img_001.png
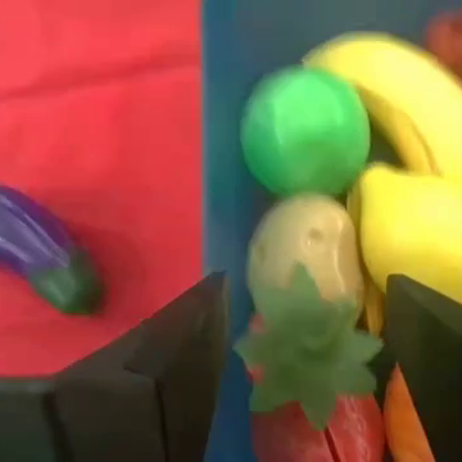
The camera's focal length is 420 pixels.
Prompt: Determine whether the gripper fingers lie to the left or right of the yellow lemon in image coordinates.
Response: Left

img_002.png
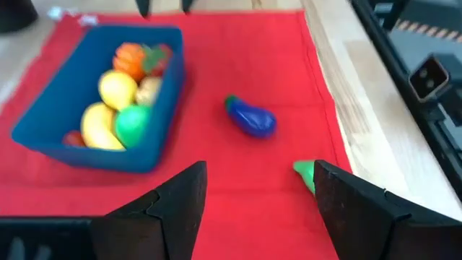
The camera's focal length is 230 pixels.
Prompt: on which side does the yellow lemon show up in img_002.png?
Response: Left

